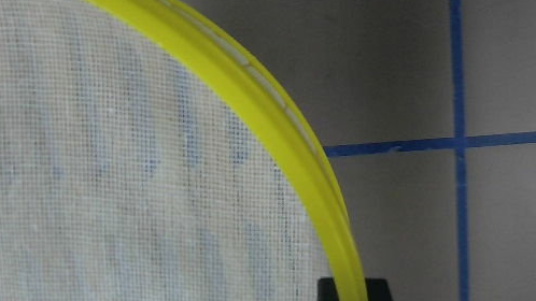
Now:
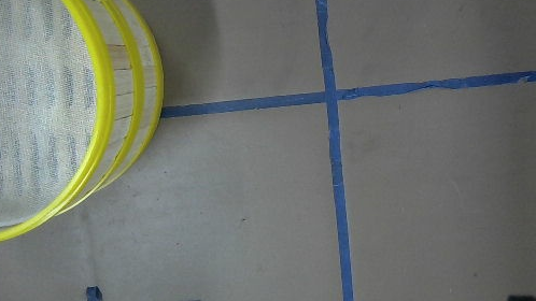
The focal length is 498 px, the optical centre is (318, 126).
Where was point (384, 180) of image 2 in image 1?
hidden
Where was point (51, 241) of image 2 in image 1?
out of view
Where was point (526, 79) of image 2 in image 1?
[397, 148]
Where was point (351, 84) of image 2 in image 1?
hidden
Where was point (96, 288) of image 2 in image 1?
out of view
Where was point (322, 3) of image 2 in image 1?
hidden
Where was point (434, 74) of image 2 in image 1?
hidden
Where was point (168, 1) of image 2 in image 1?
hidden
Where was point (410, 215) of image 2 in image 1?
hidden
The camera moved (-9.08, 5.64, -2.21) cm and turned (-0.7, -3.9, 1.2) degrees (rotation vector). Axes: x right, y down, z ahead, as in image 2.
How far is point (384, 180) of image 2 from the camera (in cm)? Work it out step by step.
In image 1: hidden, so can't triangulate
Estimated depth ≈ 47.0 cm
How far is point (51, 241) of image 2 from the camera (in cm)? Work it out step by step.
In image 1: out of view, so can't triangulate
Estimated depth ≈ 47.3 cm
